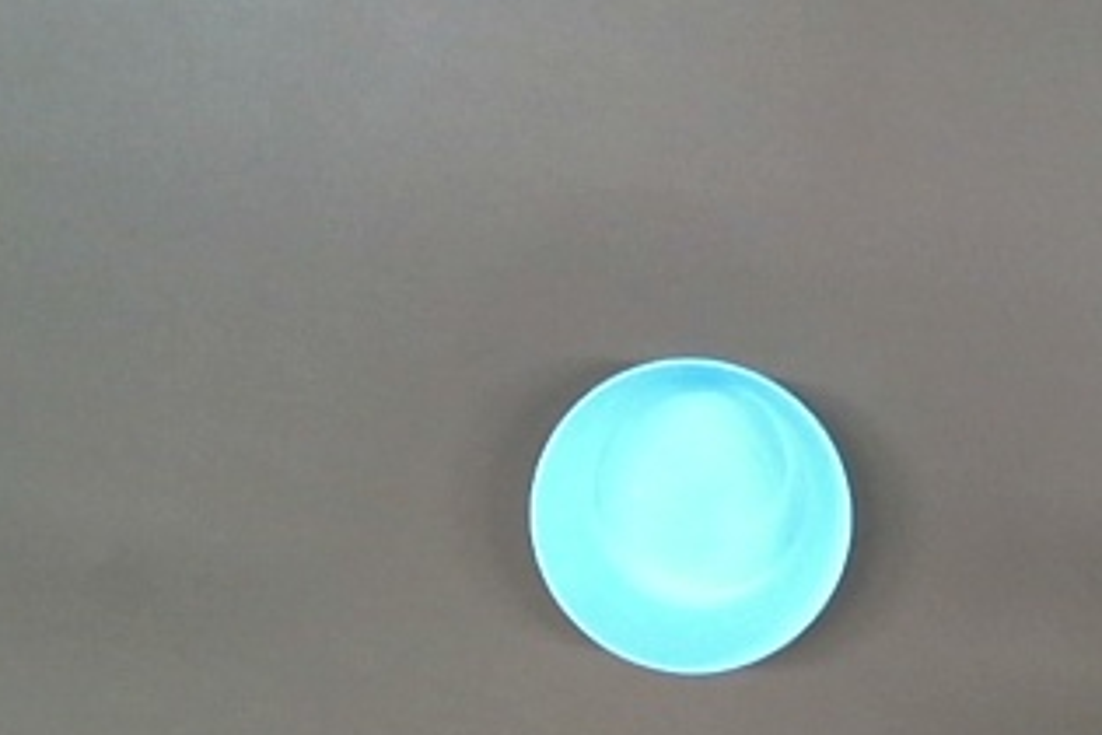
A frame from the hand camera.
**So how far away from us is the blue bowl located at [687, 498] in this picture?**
approx. 543 mm

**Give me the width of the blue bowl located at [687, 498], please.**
approx. 123 mm

